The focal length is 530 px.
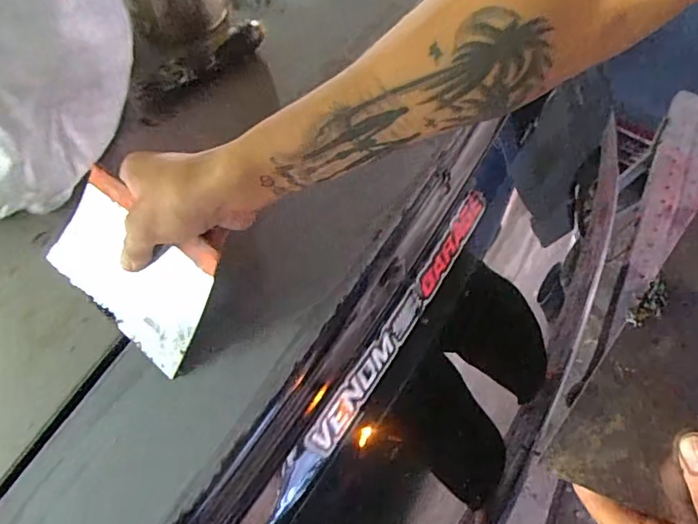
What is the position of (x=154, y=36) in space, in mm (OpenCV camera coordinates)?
(-186, -216, 506)

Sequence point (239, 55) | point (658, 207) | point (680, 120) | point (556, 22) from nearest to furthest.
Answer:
1. point (556, 22)
2. point (239, 55)
3. point (658, 207)
4. point (680, 120)

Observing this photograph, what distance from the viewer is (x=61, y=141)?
408 mm

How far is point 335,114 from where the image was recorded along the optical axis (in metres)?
0.303

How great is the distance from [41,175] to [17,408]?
17.1 cm

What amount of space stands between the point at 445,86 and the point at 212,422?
0.871 feet

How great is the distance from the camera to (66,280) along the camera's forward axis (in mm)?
410

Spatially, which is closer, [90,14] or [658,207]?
[90,14]

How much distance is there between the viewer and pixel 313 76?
0.534 metres

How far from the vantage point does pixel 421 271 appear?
48.7 cm

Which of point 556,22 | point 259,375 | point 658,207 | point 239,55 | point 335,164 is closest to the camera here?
point 556,22

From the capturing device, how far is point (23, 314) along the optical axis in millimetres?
399

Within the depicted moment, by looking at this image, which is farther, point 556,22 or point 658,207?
point 658,207

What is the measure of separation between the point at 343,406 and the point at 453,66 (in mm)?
282

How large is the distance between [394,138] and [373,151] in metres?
0.017

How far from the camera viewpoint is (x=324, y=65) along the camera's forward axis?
1.755 ft

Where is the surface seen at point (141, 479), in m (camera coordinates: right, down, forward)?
(-0.136, 0.142, 0.347)

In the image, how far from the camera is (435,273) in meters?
0.500

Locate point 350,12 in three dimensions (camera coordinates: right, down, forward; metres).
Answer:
(0.002, -0.261, 0.555)

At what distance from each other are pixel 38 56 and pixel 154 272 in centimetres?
16.5

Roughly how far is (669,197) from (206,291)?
1.386m

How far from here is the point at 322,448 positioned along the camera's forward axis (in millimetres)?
429

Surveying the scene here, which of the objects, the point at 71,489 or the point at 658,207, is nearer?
the point at 71,489
